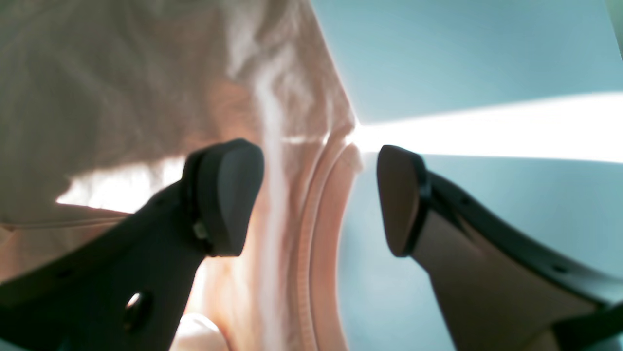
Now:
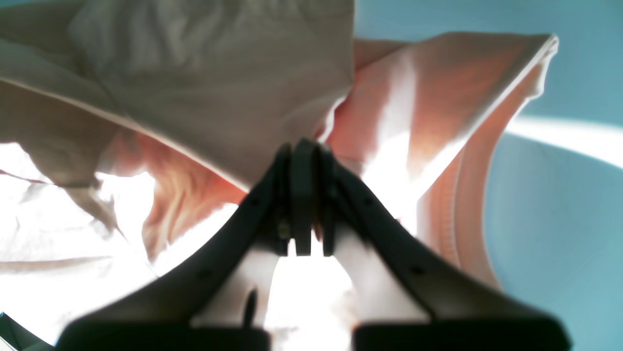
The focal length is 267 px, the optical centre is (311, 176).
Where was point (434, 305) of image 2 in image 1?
on the gripper
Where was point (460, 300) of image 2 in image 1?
on the gripper
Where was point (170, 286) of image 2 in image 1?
on the gripper
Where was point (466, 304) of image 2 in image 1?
on the gripper
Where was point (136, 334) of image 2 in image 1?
on the gripper
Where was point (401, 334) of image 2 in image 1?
on the gripper
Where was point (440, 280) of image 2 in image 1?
on the gripper
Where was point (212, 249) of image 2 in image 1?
on the gripper
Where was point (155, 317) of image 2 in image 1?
on the gripper
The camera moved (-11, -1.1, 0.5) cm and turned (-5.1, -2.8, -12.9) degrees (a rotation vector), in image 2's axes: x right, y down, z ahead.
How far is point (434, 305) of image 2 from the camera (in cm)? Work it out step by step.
Same point in image 1: it moves with the camera, so can't triangulate
Depth by eye ≈ 4.9 cm
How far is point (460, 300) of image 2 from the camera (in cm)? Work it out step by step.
Same point in image 1: it moves with the camera, so can't triangulate
Depth by eye ≈ 5.0 cm
